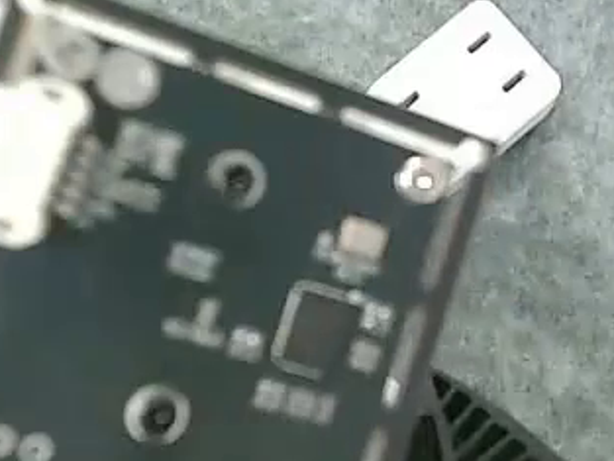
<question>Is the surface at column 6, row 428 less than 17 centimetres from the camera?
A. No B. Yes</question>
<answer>B</answer>
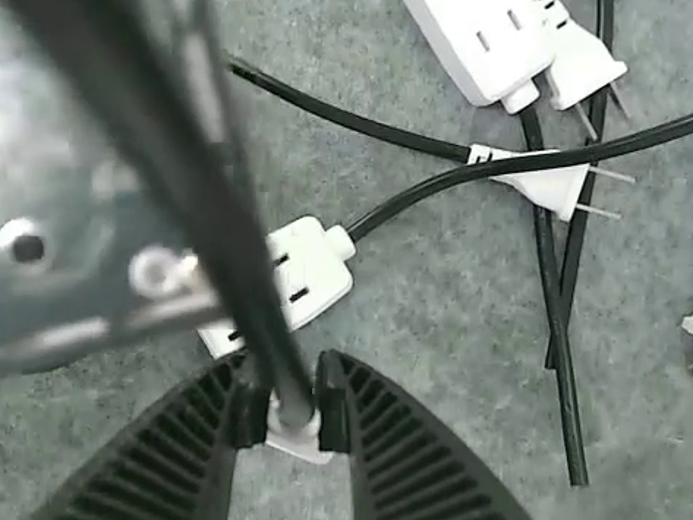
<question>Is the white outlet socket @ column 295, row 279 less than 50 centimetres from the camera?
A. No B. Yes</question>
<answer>B</answer>
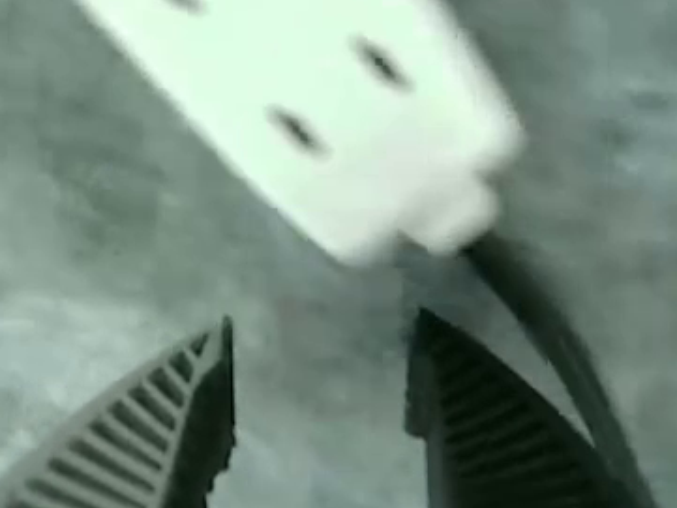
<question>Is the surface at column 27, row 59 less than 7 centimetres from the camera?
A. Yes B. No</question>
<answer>B</answer>
